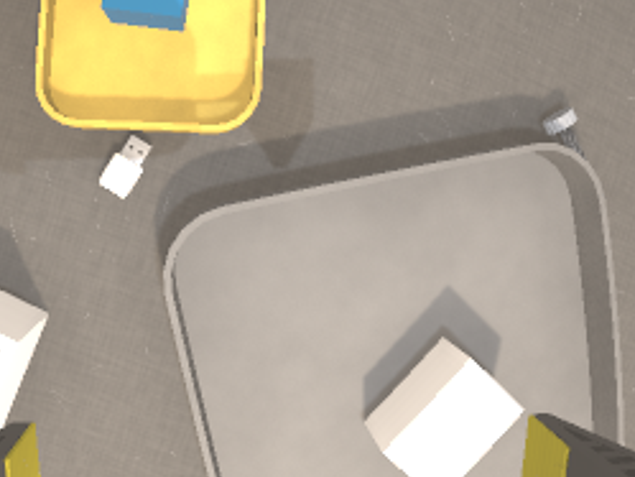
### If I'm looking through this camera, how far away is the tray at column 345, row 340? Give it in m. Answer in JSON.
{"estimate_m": 0.381}

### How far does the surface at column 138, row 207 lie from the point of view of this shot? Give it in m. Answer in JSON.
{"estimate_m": 0.361}

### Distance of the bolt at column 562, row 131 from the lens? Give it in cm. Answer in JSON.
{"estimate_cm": 37.9}

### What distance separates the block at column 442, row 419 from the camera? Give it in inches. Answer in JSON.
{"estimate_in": 13.6}

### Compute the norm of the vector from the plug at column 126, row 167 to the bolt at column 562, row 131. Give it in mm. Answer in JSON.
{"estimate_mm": 235}

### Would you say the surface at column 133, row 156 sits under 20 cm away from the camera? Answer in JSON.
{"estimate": false}

